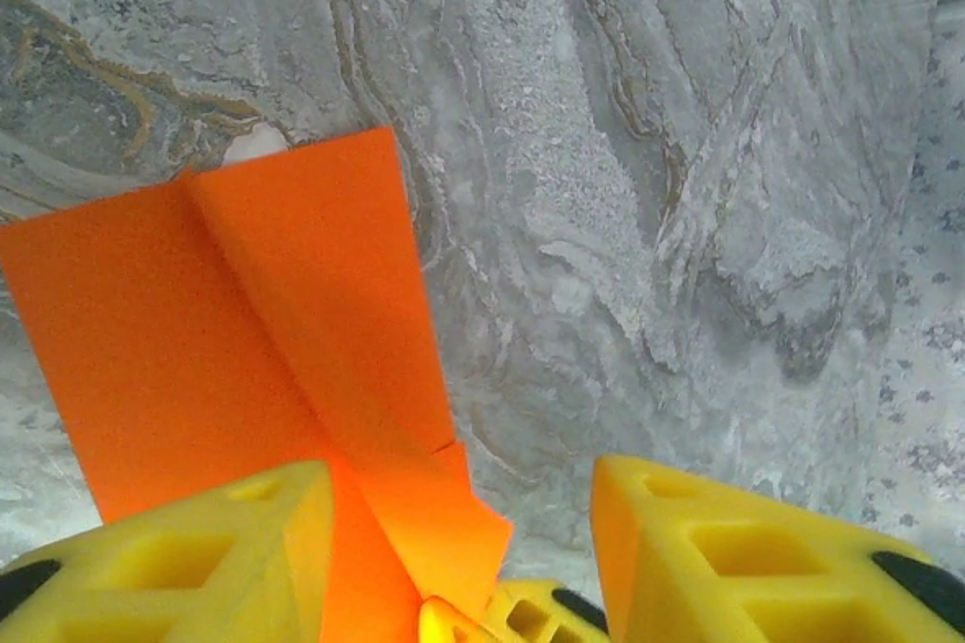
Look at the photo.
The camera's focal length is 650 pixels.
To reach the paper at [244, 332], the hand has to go left.
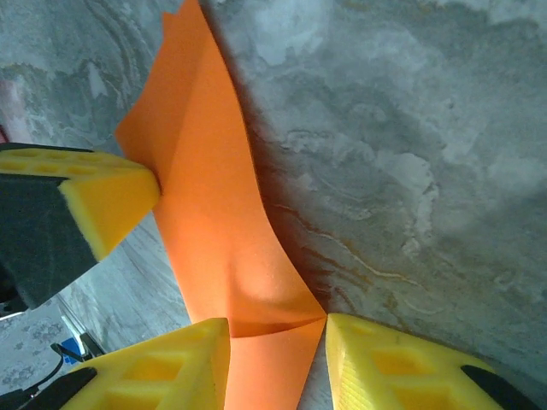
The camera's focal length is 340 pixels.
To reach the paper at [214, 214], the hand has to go left.
